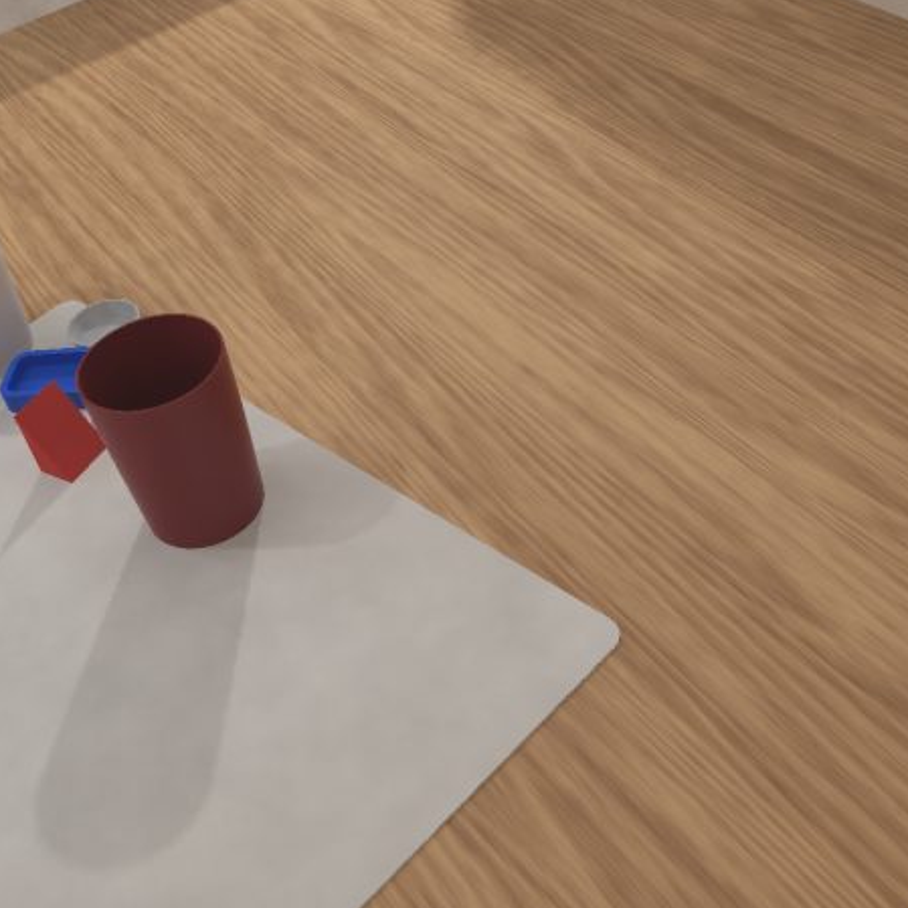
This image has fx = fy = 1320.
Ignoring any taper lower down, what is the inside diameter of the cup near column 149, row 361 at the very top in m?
Approximately 0.090 metres.

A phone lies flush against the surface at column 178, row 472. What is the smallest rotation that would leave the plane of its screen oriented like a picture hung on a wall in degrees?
Approximately 3 deg.

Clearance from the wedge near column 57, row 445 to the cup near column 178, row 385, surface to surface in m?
Approximately 0.065 metres.

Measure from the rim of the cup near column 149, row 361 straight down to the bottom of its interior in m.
Approximately 0.123 metres.

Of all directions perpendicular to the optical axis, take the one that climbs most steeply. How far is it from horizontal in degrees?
Approximately 46 deg.

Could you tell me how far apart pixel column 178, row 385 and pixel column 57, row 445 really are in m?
Approximately 0.115 metres.

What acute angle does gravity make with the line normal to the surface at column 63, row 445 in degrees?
Approximately 61 deg.

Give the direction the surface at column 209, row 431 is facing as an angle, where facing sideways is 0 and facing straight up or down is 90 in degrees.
Approximately 2 deg.

